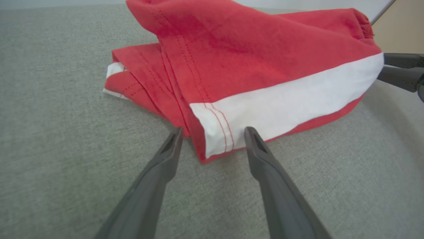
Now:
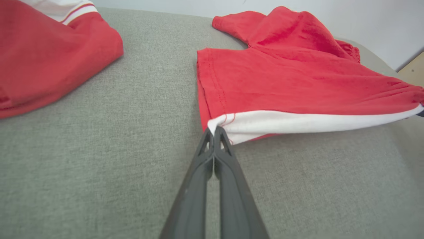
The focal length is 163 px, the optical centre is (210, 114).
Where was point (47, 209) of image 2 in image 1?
out of view
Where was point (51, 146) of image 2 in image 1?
out of view
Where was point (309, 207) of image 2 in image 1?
out of view
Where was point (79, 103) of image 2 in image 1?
out of view
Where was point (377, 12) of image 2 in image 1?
out of view
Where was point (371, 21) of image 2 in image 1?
out of view
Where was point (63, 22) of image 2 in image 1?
out of view
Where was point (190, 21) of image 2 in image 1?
[96, 17]
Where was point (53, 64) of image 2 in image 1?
out of view
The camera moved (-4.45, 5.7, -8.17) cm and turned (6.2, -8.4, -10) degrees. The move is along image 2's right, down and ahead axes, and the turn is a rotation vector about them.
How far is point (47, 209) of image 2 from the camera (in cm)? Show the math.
Match in image 1: out of view, so can't triangulate
Depth ~ 9.6 cm
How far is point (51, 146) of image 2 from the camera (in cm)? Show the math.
Match in image 1: out of view, so can't triangulate
Depth ~ 11.4 cm
